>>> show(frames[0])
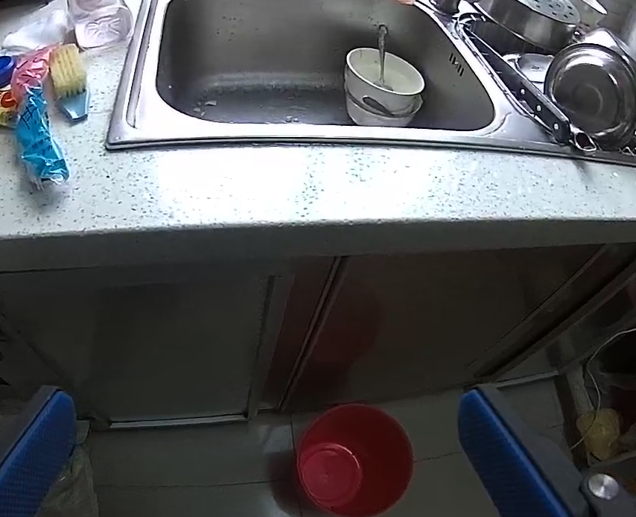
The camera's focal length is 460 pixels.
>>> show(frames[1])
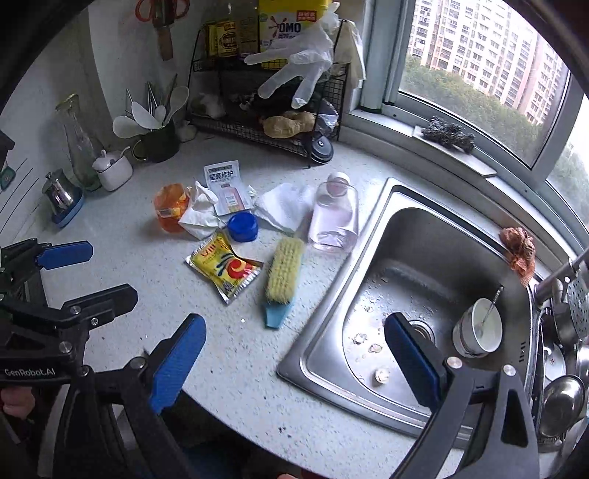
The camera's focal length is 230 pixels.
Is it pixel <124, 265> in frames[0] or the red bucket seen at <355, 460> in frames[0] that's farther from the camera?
The red bucket seen at <355, 460> in frames[0].
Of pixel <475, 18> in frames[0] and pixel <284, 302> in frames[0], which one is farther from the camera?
Pixel <475, 18> in frames[0].
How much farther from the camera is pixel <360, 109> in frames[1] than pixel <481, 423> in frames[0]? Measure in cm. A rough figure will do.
35 centimeters.
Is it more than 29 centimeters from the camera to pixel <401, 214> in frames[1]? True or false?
True.
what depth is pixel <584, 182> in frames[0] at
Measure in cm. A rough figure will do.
43 centimeters.
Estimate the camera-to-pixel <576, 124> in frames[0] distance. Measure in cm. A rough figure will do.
49 centimeters.
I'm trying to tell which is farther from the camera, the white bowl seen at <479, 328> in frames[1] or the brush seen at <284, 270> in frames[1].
The white bowl.
